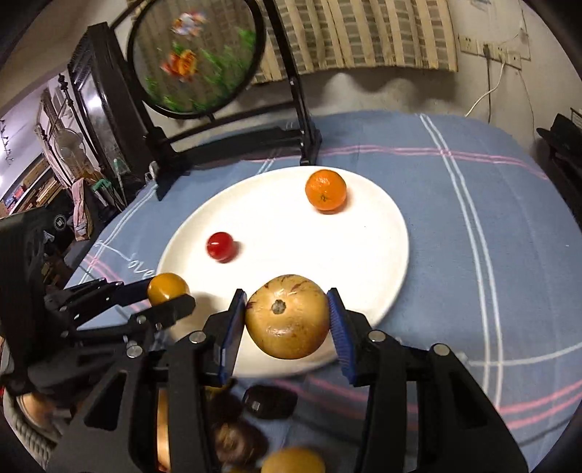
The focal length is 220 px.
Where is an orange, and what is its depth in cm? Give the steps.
Position in the image: (326, 191)
Edge pixels: (311, 175), (341, 205)
Span in pixels = √((341 − 311)² + (205 − 175)²) = 42 px
Physical span ≈ 4.6 cm
Depth = focal length × physical span ÷ span in pixels = 220 × 4.6 ÷ 42 = 24.1 cm
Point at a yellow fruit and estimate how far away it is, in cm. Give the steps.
Position in the image: (287, 312)
Edge pixels: (245, 316), (329, 316)
Span in pixels = 329 − 245 = 84 px
Physical span ≈ 4.1 cm
Depth = focal length × physical span ÷ span in pixels = 220 × 4.1 ÷ 84 = 10.7 cm
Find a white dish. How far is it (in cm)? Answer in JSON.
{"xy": [354, 250], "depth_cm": 20.4}
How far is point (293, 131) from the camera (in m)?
0.34
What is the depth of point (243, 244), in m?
0.25
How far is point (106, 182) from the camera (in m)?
1.33
